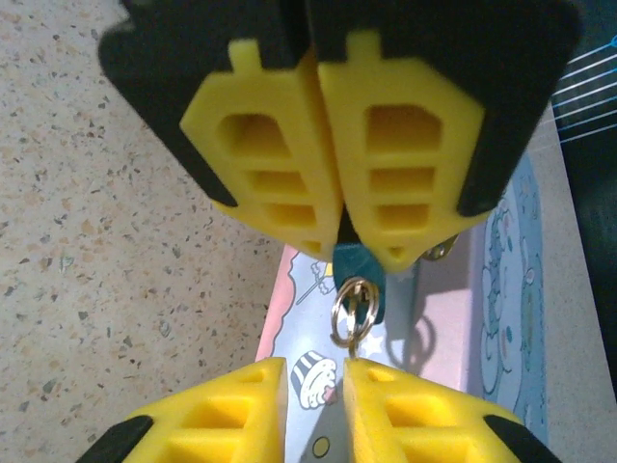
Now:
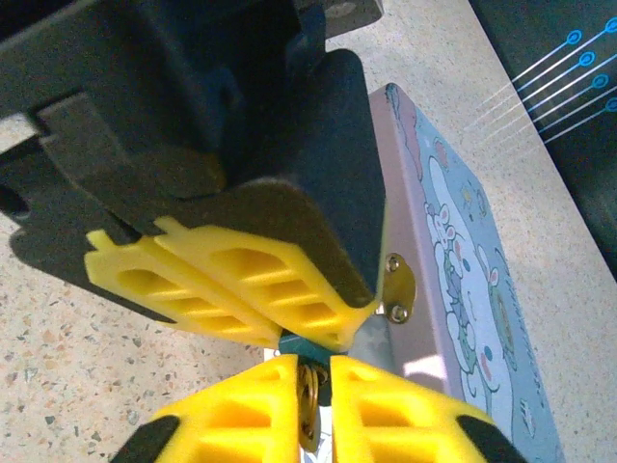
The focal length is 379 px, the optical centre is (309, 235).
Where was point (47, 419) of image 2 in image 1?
[80, 314]
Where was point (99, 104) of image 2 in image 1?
moved
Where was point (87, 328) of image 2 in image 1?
[127, 226]
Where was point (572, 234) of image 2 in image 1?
[567, 236]
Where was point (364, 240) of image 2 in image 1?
moved
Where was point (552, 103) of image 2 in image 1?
[578, 104]
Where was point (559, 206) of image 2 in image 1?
[562, 207]
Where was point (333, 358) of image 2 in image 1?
moved
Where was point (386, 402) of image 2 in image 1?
moved
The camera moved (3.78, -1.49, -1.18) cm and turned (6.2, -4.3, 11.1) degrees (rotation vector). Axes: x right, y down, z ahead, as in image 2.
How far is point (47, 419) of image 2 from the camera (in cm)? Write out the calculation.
In image 1: (80, 314)
Lens distortion: small
Without the rotation = (80, 314) rotated by (-6.2, 4.3, -11.1) degrees = (133, 394)
Parallax in x = 133 - 47 = 86 px
Pixels from centre = 133 - 309 = -176 px
Depth = (focal length * move right - pixels from centre * move ahead) / parallax = (379 * 3.78 - (-176) * (-1.18)) / 86 = (1432.62 - 207.68) / 86 = 1224.94 / 86 = 14.2 cm
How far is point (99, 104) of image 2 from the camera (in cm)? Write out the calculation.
In image 1: it moved, so can't triangulate
Estimated depth ~ 3.4 cm
